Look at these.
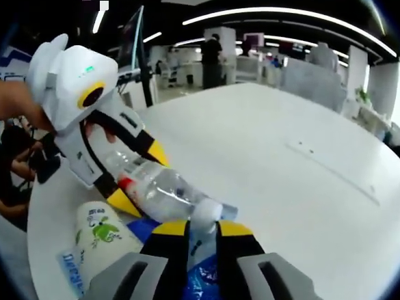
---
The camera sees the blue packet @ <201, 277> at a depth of 8.0 cm.
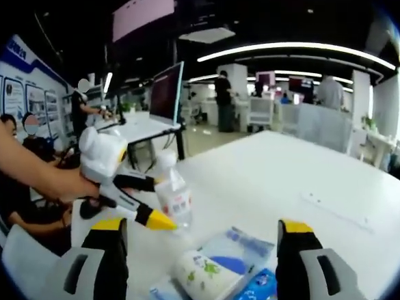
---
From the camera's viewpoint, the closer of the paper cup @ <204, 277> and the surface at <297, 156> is the paper cup @ <204, 277>.
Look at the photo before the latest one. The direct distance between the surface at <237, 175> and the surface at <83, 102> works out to 20.8 cm.
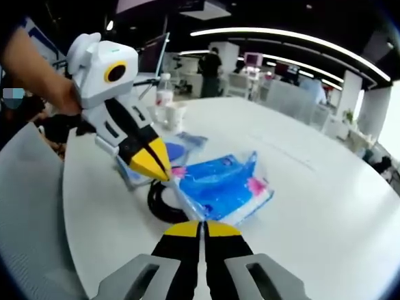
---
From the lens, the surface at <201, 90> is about 359.9 cm away.
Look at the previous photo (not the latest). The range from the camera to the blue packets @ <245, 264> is 17.9 cm.
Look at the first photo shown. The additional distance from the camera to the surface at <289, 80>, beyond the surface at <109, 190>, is 69.4 cm.
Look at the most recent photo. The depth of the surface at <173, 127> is 45.0 cm.
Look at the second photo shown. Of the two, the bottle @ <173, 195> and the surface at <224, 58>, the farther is the surface at <224, 58>.
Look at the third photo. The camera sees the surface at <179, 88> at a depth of 465.8 cm.
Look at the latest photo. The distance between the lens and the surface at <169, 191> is 24.7 cm.
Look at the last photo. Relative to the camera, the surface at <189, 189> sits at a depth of 15.6 cm.
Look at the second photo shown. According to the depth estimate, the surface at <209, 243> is 23.6 cm from the camera.
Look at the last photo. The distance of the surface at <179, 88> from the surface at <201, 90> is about 139.4 cm.
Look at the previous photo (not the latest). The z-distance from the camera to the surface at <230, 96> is 339.9 cm.
